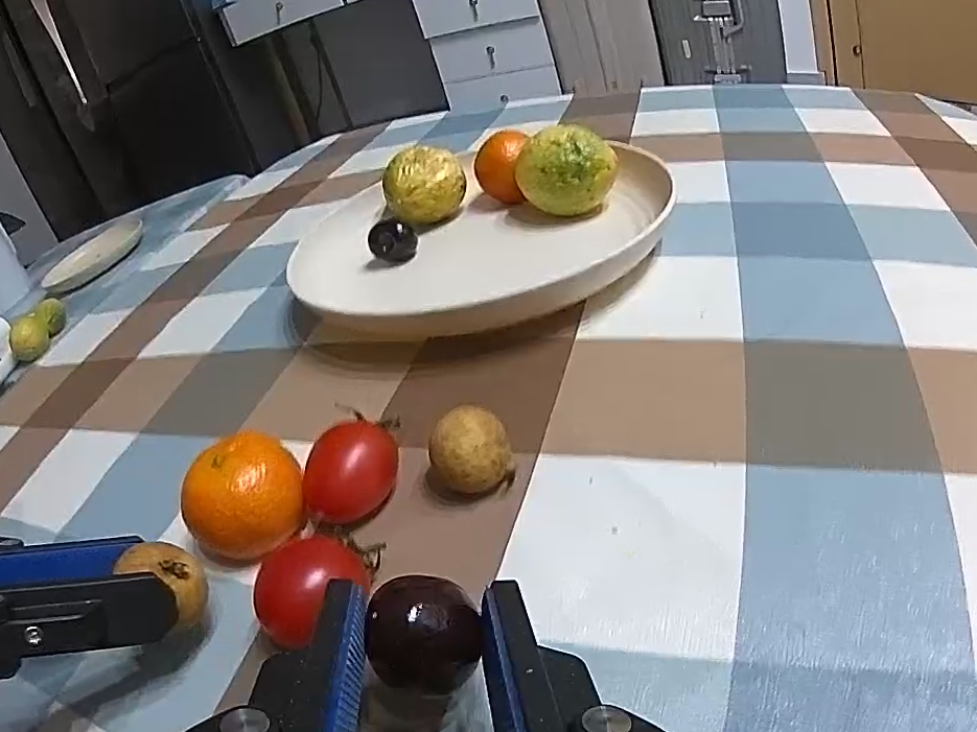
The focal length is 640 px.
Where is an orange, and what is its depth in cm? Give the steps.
Position in the image: (241, 490)
Endpoints: (191, 531), (296, 461)
Span in the image = √((296 − 191)² + (531 − 461)²) = 126 px
Actual span ≈ 4.0 cm
Distance = focal length × actual span ÷ span in the image = 640 × 4.0 ÷ 126 = 20.3 cm
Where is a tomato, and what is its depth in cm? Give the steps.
Position in the image: (294, 574)
Endpoints: (260, 623), (348, 546)
Span in the image = √((348 − 260)² + (623 − 546)²) = 117 px
Actual span ≈ 3.1 cm
Distance = focal length × actual span ÷ span in the image = 640 × 3.1 ÷ 117 = 17.0 cm
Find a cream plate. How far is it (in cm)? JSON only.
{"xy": [108, 244], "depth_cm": 92.5}
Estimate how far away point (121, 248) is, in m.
0.89
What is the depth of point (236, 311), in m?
0.36
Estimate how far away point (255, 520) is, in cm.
18.8
